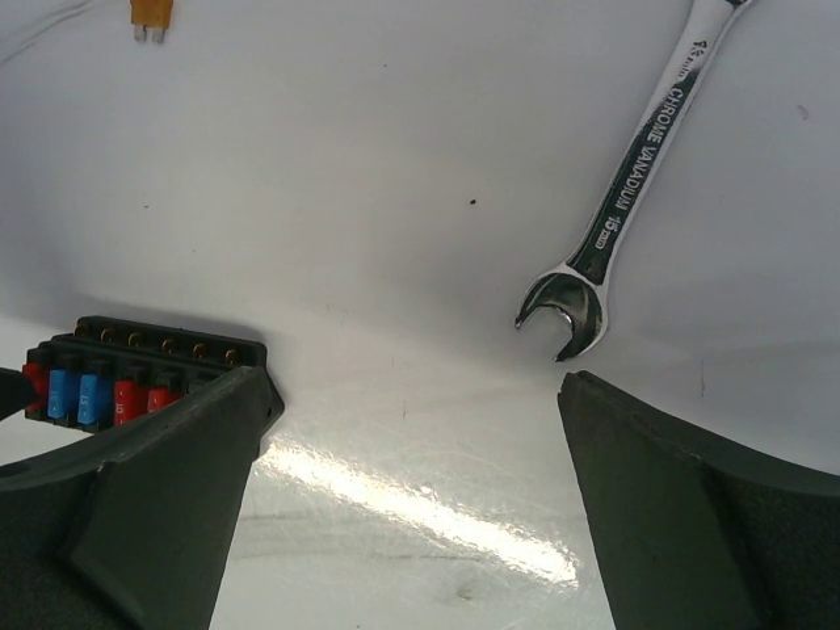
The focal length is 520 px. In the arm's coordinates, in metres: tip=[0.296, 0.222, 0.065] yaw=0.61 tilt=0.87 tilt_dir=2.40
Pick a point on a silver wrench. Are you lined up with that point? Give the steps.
Silver wrench: at (572, 288)
Where the gripper would land, going straight down: (445, 360)
Error right in the image ≈ 0.047 m
Error up in the image ≈ 0.027 m
Image right, in the arm's axes = (cos(yaw), sin(yaw)) = (cos(0.61), sin(0.61)) = (0.820, 0.573)
Image up, in the arm's axes = (-sin(yaw), cos(yaw)) = (-0.573, 0.820)
Move = error right × image right + error up × image up = 0.047 × (0.820, 0.573) + 0.027 × (-0.573, 0.820) = (0.023, 0.049) m
Goal = tip + move = (0.296, 0.222) + (0.023, 0.049) = (0.319, 0.271) m
Length of the move = √(0.023² + 0.049²) = 0.054 m
Lined up (within 0.02 m)? 0.054 ≥ 0.02, so no
